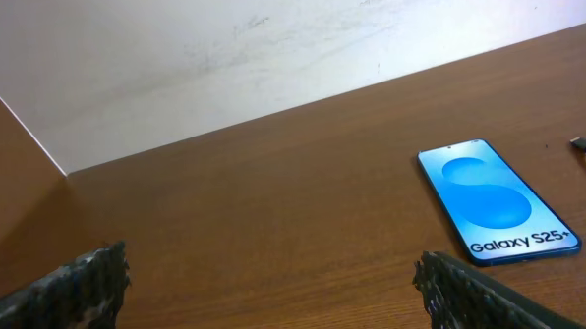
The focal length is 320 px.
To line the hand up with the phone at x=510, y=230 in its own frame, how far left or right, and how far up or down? Right: 18.9 cm and down: 9.8 cm.
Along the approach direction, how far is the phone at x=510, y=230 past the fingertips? 13.3 cm.
